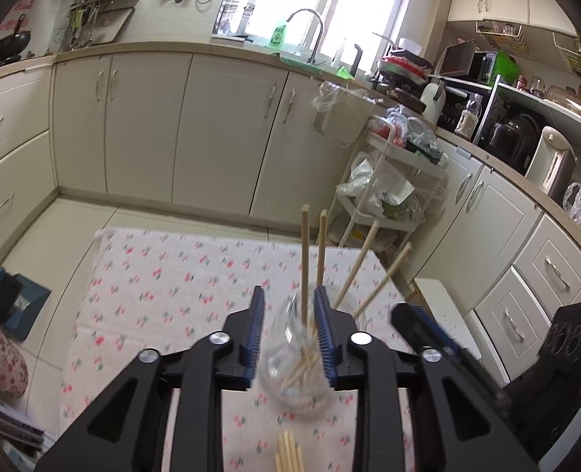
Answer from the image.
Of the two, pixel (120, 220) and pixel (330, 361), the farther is pixel (120, 220).
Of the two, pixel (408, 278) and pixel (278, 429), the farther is pixel (408, 278).
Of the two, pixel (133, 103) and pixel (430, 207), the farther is pixel (430, 207).
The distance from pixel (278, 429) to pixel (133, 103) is 1.078 m.
